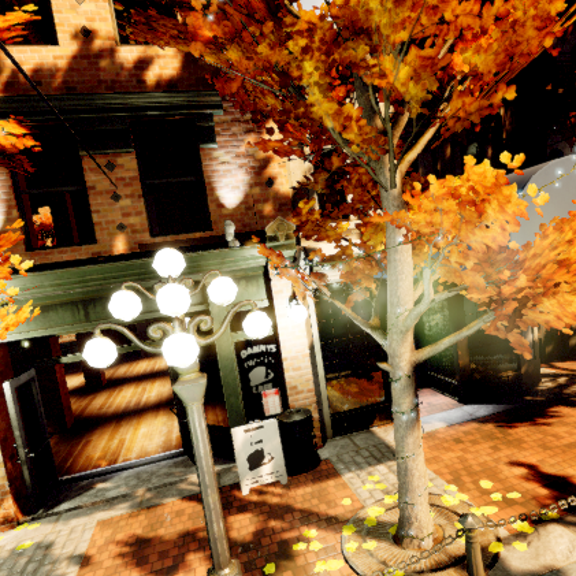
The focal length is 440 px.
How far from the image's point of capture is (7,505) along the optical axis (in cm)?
694

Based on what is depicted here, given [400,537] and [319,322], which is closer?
[400,537]

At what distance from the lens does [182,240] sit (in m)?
7.48

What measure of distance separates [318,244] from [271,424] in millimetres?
3468

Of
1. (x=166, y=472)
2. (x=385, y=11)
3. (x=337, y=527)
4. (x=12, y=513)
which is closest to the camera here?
(x=385, y=11)

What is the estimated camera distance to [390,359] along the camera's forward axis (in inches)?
192

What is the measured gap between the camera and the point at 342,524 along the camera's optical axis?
5579 millimetres

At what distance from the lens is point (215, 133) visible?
7.63 meters

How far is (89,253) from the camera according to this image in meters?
7.25

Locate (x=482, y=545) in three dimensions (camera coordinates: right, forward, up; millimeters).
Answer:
(2207, 4672, -2920)

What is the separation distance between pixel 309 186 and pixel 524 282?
2403 mm

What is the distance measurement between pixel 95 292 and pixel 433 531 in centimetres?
602

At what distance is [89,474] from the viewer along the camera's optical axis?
8321mm

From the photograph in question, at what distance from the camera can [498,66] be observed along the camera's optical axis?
3.78 metres

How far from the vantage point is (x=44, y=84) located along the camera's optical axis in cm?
710

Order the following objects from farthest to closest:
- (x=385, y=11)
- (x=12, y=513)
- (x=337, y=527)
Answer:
(x=12, y=513)
(x=337, y=527)
(x=385, y=11)

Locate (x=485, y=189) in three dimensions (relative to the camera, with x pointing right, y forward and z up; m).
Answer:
(1.40, 3.03, 0.69)

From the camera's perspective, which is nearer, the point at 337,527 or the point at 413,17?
the point at 413,17

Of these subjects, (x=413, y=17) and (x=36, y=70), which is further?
(x=36, y=70)

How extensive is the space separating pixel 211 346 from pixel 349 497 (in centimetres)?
1053

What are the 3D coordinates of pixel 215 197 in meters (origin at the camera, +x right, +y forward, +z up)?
(-1.20, 7.64, 1.51)

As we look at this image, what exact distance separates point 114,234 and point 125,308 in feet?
13.9

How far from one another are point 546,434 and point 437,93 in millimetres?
5780
